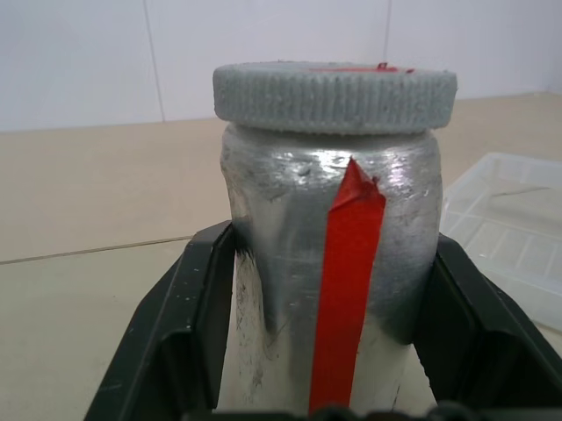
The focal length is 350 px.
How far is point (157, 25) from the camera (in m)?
0.474
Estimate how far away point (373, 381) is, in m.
0.076
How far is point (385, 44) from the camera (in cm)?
55.7
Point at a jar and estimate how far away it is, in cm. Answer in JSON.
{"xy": [329, 281], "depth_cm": 6.5}
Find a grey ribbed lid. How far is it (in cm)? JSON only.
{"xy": [334, 96], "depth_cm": 5.7}
